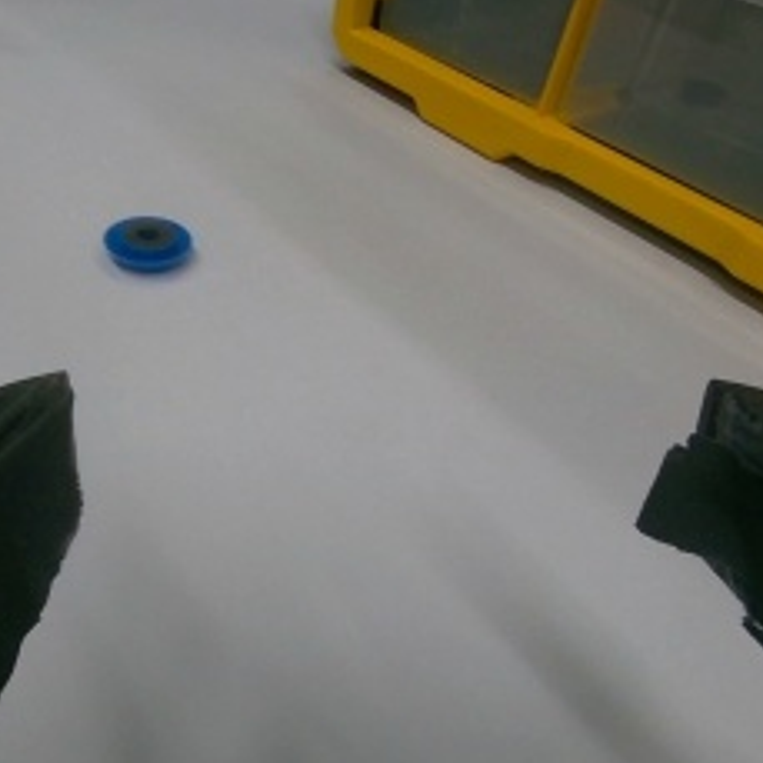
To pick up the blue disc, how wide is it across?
around 27mm
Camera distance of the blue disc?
around 243mm
